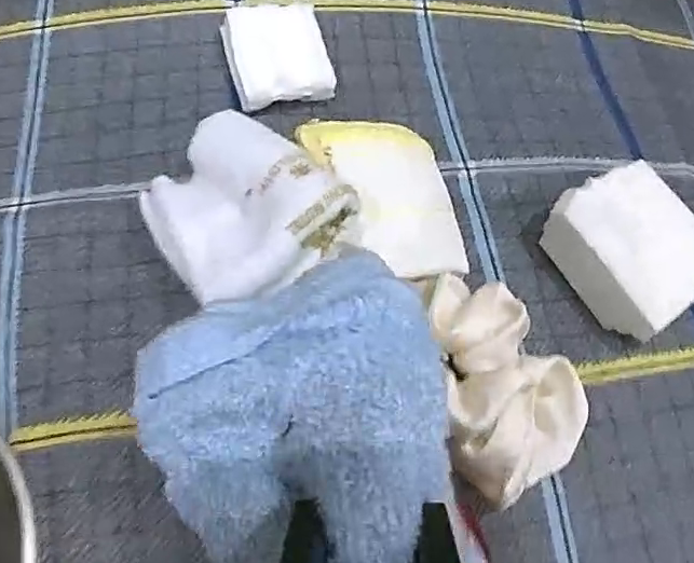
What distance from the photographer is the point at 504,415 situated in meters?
0.22

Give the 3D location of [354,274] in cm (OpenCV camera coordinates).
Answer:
(0.2, -0.2, 15.0)

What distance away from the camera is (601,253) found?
264 mm

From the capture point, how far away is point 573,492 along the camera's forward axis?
24.1cm

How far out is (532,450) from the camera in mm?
223

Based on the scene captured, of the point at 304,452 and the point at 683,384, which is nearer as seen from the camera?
the point at 304,452

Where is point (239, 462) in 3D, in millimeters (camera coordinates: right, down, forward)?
(-22, 37, 131)

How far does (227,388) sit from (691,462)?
0.22 meters

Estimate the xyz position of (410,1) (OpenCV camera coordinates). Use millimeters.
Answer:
(35, -160, 351)

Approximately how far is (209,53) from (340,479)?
0.856 feet

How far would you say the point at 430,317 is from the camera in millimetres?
237

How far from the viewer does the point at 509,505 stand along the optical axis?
0.22 metres

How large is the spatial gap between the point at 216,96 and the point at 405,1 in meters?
0.12

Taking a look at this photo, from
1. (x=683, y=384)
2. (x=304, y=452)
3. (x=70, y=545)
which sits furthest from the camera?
(x=683, y=384)

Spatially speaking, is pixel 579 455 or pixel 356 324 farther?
pixel 579 455

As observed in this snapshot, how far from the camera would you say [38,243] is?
26.3 cm

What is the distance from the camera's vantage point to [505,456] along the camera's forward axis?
0.22m

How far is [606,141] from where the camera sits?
1.101 ft

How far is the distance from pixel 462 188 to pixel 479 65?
0.286 feet

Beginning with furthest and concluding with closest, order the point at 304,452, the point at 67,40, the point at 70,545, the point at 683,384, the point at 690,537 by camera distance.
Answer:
the point at 67,40, the point at 683,384, the point at 690,537, the point at 70,545, the point at 304,452

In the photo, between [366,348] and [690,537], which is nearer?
[366,348]

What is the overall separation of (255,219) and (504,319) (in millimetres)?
99

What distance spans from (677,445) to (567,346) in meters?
0.07
